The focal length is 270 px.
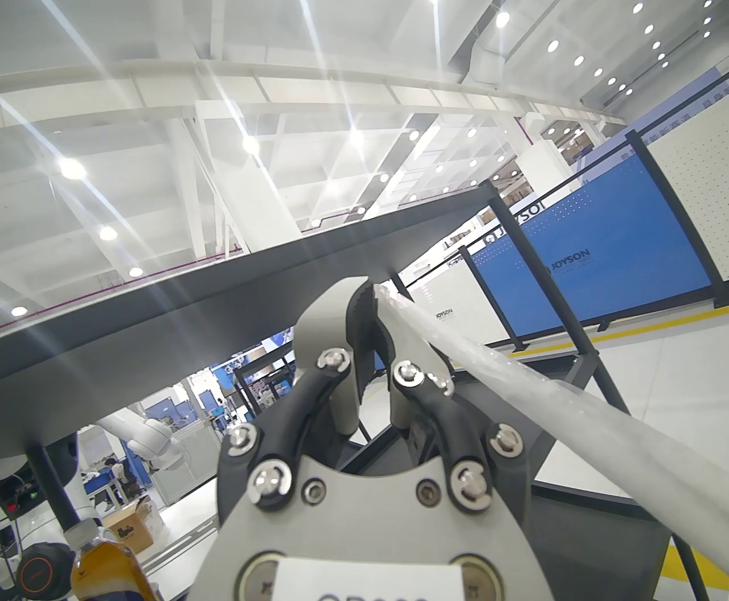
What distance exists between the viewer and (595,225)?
71.58 inches

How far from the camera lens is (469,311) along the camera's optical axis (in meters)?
2.87

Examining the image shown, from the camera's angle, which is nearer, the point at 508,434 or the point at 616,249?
the point at 508,434

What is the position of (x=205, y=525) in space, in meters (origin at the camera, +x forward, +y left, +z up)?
(1.119, 0.728, -0.982)

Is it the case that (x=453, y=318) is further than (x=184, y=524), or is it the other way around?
(x=453, y=318)

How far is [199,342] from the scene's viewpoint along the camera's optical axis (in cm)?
30.5

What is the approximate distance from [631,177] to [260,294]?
90.10 inches

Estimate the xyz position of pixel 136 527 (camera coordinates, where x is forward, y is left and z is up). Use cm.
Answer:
(104.7, 99.6, -95.7)

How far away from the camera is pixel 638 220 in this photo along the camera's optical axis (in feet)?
5.33

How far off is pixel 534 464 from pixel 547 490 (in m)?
0.47

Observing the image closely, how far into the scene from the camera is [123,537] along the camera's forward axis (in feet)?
3.33

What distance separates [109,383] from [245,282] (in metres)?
0.19

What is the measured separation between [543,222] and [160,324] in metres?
2.46

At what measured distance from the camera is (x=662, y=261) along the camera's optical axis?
5.272 feet

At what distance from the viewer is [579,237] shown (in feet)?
6.30

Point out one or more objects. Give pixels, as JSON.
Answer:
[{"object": "clear strip", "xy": [513, 376]}]

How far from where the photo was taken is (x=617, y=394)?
1.426 ft

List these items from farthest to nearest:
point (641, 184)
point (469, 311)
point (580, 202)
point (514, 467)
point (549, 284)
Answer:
point (469, 311)
point (580, 202)
point (641, 184)
point (549, 284)
point (514, 467)
